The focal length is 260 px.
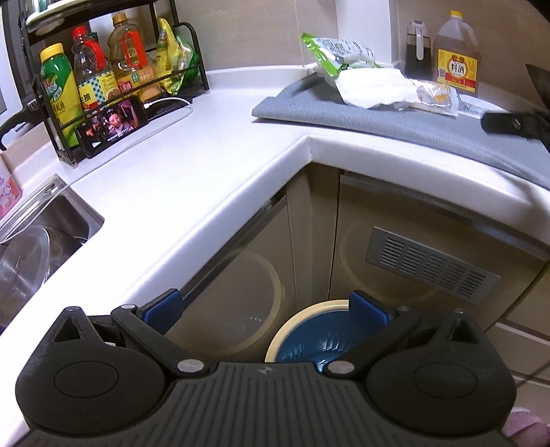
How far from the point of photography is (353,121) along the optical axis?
293 mm

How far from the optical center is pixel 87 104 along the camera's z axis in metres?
0.39

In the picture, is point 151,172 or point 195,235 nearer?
point 195,235

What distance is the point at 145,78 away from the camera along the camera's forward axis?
0.45 m

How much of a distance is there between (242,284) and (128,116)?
428 millimetres

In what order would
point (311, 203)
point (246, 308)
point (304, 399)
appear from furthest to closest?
1. point (311, 203)
2. point (246, 308)
3. point (304, 399)

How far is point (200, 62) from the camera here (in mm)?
540

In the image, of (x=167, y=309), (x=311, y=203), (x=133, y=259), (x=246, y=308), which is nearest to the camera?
(x=167, y=309)

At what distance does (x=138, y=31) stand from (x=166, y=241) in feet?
1.72

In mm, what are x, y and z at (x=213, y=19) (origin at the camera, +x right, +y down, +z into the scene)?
(-132, -514, 461)

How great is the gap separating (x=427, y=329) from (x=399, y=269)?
342 millimetres

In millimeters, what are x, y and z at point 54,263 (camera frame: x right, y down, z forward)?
(-276, 44, 245)

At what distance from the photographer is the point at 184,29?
1.611 ft

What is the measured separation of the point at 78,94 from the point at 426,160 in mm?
603

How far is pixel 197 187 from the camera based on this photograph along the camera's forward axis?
9.96 inches

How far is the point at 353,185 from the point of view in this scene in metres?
0.34

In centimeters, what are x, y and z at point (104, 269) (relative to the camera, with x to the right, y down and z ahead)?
(-13.8, 3.4, 18.4)

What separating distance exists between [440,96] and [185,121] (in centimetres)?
47.4

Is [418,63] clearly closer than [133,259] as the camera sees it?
No

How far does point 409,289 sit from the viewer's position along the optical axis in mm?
390

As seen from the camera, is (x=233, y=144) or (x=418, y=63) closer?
(x=233, y=144)

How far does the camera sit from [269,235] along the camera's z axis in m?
0.33

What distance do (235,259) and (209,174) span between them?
0.318ft
